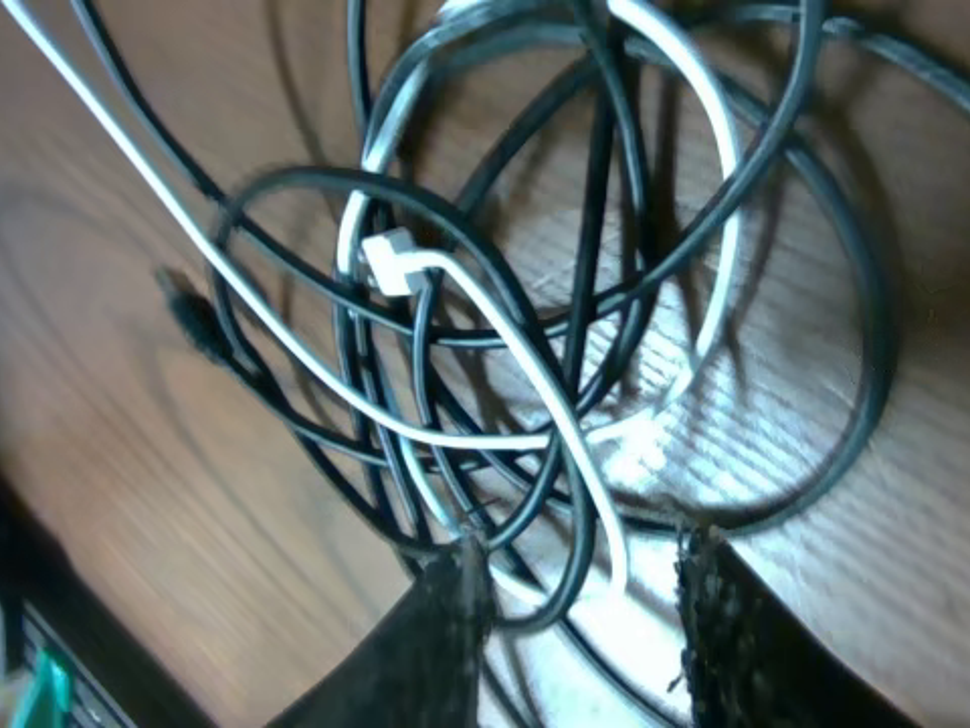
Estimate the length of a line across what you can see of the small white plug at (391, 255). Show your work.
Actual span: about 1.5 cm
Edges: (384, 233), (405, 297)
Span in the image = sqrt((405 - 384)^2 + (297 - 233)^2) = 67 px
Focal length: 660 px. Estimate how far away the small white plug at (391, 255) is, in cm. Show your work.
Depth = focal length * actual span / span in the image = 660 * 1.5 / 67 = 14.8 cm
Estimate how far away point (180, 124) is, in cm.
20.4
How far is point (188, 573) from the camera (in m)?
0.273
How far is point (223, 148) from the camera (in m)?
0.197
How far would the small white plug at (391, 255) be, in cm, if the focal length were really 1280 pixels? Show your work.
Depth = focal length * actual span / span in the image = 1280 * 1.5 / 67 = 28.7 cm
